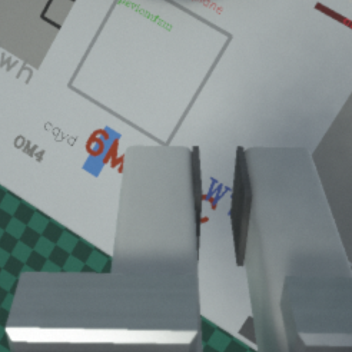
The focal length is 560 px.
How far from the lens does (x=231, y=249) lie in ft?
1.147

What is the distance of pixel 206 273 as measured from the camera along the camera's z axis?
13.93 inches

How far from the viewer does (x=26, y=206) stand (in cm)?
108.6

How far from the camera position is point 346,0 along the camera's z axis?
1.055ft

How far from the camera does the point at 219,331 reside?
3.482 ft
